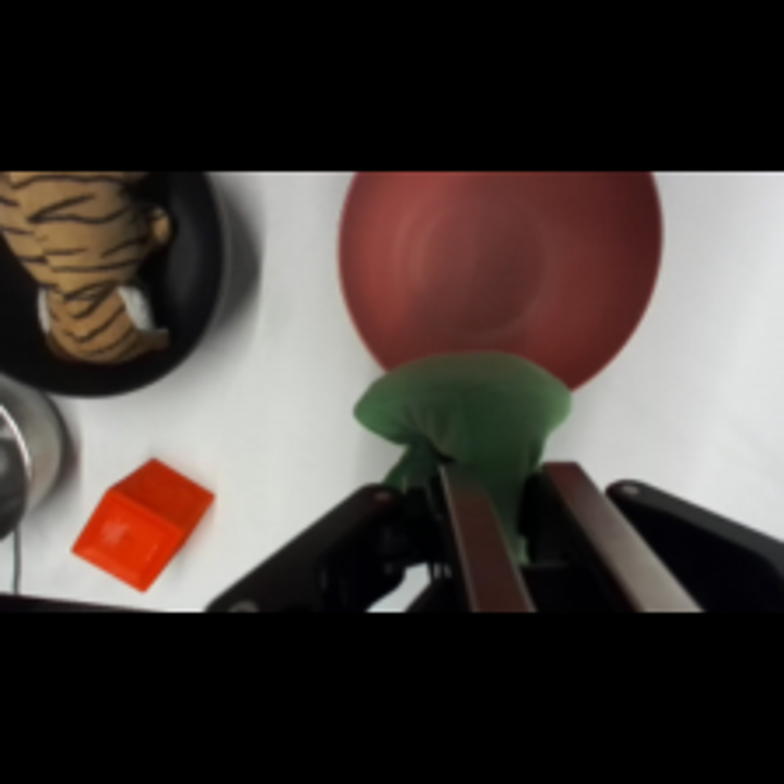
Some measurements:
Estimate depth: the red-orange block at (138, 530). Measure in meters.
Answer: 0.28 meters
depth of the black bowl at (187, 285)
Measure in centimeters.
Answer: 29 centimeters
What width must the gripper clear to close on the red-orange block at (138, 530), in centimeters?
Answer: 6 centimeters
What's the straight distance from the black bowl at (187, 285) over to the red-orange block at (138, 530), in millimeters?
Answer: 168 millimeters
